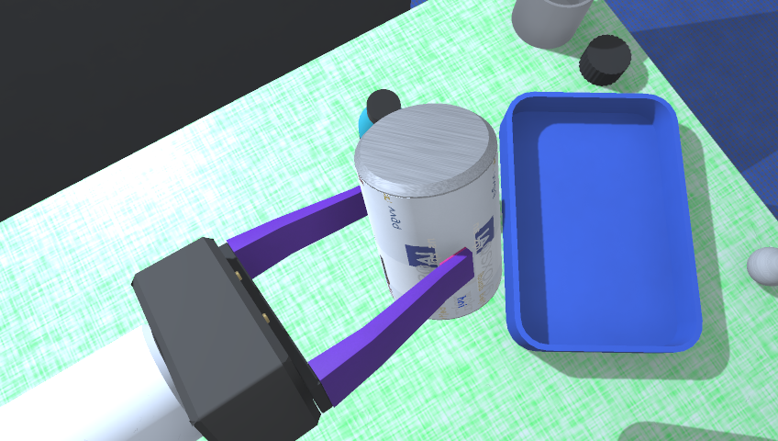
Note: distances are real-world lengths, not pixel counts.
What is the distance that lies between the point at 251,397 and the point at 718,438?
509 millimetres

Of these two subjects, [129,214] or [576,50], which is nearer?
[129,214]

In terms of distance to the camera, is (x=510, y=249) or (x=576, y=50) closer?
(x=510, y=249)

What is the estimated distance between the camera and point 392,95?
1.605ft

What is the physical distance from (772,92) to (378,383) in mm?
1541

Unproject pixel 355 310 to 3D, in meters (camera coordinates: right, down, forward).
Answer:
(-0.034, 0.093, 0.574)

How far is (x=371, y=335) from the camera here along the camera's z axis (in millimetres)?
260

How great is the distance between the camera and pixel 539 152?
61.5cm

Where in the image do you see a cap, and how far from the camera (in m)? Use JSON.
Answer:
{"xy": [605, 60], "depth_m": 0.617}

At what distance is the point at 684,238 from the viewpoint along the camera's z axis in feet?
1.833

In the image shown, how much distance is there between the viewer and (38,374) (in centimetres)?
55.6

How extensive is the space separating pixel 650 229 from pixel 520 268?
0.147 metres

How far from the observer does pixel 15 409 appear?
0.242m

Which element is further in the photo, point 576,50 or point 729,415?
point 576,50

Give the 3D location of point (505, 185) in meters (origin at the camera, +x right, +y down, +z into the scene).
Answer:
(0.122, -0.037, 0.588)

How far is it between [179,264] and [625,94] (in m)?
0.496

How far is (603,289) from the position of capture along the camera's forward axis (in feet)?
1.897

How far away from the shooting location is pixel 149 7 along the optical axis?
0.865 metres
